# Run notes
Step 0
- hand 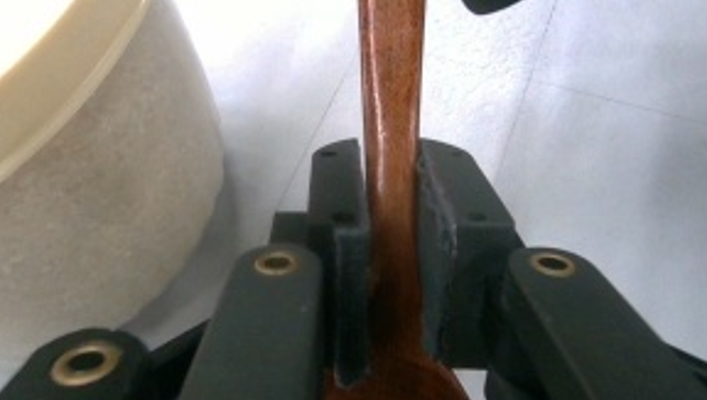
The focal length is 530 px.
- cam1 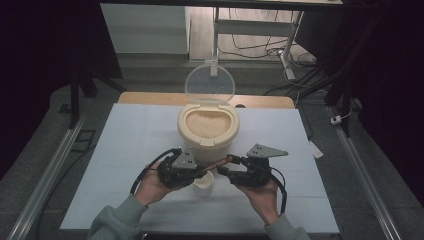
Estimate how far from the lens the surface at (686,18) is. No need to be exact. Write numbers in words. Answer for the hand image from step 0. Eleven inches.
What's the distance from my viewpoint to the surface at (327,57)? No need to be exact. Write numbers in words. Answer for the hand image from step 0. Twelve inches.
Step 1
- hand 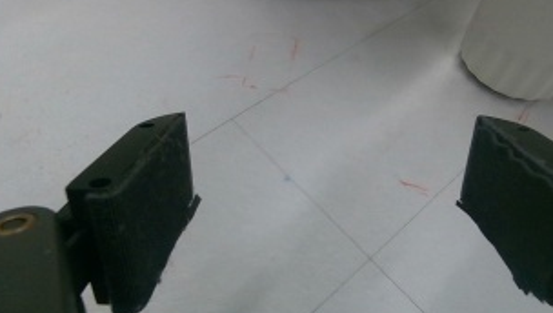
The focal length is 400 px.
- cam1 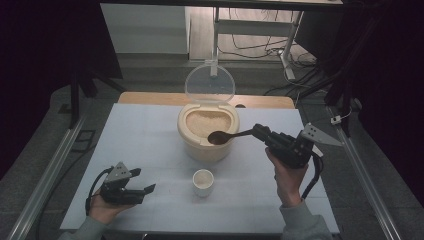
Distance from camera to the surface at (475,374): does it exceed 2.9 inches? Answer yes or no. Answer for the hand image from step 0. Yes.
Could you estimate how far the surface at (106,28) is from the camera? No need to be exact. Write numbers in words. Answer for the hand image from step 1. Nine inches.
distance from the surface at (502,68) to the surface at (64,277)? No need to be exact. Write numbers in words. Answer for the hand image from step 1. Eight inches.
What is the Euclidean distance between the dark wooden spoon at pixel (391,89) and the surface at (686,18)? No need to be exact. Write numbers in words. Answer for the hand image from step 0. Eleven inches.
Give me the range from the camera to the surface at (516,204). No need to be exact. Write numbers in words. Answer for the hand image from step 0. Ten inches.
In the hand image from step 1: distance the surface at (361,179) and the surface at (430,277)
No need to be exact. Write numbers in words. Two inches.
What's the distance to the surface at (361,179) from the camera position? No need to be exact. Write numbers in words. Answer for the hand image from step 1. Seven inches.
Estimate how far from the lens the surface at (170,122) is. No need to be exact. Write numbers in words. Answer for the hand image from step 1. Four inches.
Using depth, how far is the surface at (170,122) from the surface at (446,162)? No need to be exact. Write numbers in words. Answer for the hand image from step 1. Five inches.
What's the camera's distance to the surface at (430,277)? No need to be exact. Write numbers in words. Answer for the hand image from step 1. Six inches.
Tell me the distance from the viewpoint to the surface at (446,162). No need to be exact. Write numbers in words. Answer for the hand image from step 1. Seven inches.
